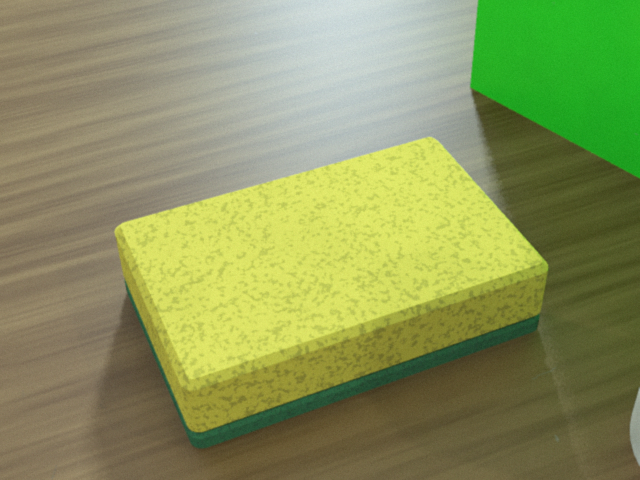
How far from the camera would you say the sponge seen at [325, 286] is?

It's about 279 millimeters away.

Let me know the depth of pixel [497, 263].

284 millimeters.

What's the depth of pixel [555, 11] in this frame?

Approximately 348 millimeters.

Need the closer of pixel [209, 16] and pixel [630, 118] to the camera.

Looks like pixel [630, 118].

